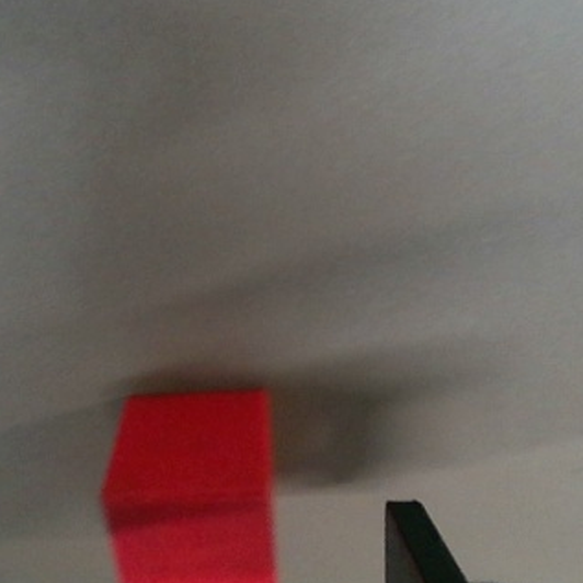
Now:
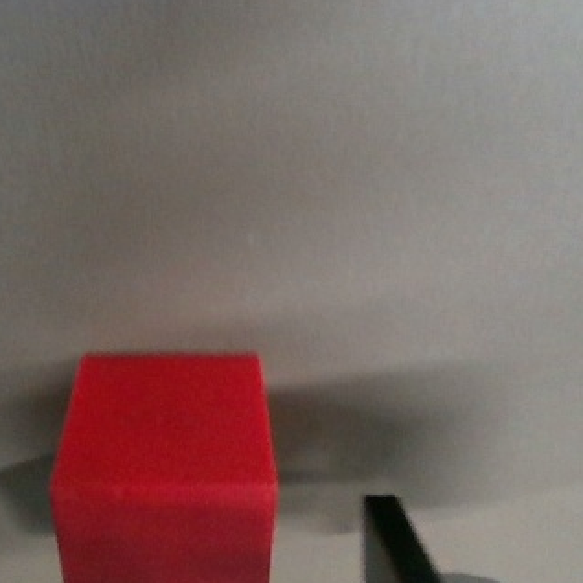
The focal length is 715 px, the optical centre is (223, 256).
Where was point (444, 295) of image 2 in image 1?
[417, 308]
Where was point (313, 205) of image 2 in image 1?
[296, 241]
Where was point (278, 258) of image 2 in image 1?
[274, 286]
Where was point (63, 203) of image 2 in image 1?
[100, 252]
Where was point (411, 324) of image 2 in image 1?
[392, 335]
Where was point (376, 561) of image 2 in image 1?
on the gripper
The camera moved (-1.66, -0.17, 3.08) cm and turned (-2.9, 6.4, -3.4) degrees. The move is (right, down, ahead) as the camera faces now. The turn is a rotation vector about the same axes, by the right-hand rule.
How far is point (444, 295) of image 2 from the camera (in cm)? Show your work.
Match in image 1: (417, 308)
Lens distortion: small
Without the rotation = (417, 308) rotated by (2.9, -6.4, 3.4) degrees = (331, 280)
Shift in x = 331 - 444 = -113 px
Pixels from centre = 331 - 223 = 108 px
Depth = (focal length × move right - pixels from centre × move ahead) / shift = (715 × (-1.66) - 108 × 3.08) / (-113) = (-1186.9 - 332.64) / (-113) = -1519.54 / (-113) = 13.4 cm
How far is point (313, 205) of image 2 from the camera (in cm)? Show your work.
Match in image 1: (296, 241)
Lens distortion: small
Without the rotation = (296, 241) rotated by (2.9, -6.4, 3.4) degrees = (218, 207)
Shift in x = 218 - 313 = -95 px
Pixels from centre = 218 - 223 = -5 px
Depth = (focal length × move right - pixels from centre × move ahead) / shift = (715 × (-1.66) - (-5) × 3.08) / (-95) = (-1186.9 - (-15.4)) / (-95) = -1171.5 / (-95) = 12.3 cm
